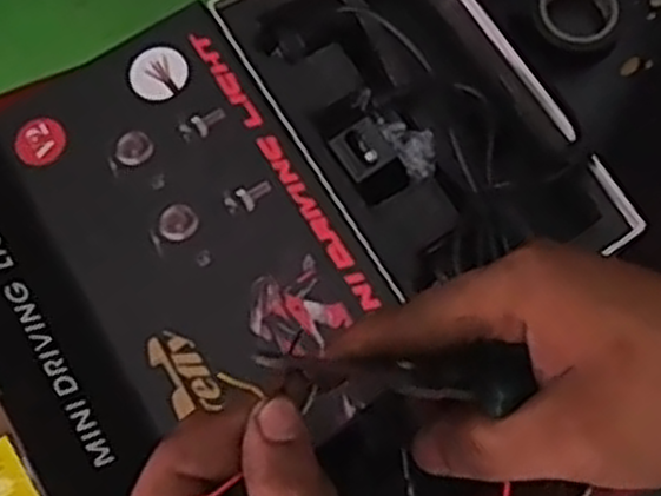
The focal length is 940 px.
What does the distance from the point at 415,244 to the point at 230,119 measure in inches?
4.25

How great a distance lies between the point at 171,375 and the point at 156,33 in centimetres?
17.2

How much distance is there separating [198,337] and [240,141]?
95mm

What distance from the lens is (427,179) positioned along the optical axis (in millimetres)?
461

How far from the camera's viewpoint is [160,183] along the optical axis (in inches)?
17.75

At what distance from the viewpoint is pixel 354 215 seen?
44.8 cm

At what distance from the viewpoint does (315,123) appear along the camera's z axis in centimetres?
46.8

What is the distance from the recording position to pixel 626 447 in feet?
0.933

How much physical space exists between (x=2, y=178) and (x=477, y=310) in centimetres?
25.6

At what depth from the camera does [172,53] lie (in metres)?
0.469

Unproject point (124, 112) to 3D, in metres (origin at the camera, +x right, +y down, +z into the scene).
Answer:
(-0.100, -0.067, 0.464)

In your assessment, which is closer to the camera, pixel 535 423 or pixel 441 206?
pixel 535 423

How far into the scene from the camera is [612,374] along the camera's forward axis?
286 millimetres

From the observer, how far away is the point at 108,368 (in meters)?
0.427

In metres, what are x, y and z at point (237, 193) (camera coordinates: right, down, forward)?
(-0.044, -0.026, 0.446)

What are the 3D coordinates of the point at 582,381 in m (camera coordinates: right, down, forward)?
(0.078, 0.041, 0.290)

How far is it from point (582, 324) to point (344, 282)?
0.154m

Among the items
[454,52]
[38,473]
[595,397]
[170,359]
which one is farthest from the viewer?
[454,52]

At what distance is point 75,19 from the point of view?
5.515 feet

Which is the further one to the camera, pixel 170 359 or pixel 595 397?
pixel 170 359

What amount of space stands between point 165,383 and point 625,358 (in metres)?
0.217

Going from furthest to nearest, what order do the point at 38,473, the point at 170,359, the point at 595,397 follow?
1. the point at 170,359
2. the point at 38,473
3. the point at 595,397
